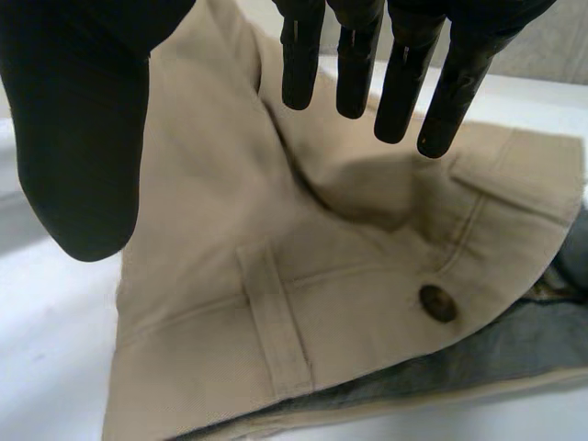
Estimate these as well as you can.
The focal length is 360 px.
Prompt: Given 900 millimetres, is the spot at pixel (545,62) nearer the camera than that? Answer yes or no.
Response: yes

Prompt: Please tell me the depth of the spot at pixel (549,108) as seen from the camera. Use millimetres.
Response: ~523 millimetres

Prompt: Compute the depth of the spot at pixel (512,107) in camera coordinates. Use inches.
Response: ~21.4 inches

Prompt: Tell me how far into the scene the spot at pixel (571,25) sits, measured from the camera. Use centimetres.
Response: ~57.0 centimetres

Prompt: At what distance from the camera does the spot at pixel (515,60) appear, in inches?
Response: ~25.2 inches

